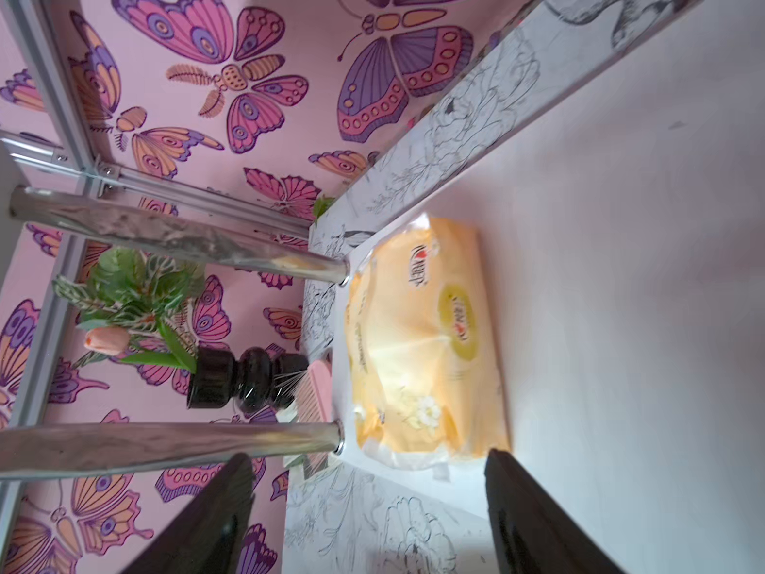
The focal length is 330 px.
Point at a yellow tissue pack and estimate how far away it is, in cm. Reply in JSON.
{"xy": [427, 391], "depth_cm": 17.6}
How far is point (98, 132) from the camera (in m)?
0.52
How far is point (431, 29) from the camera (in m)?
0.34
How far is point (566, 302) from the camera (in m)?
0.16
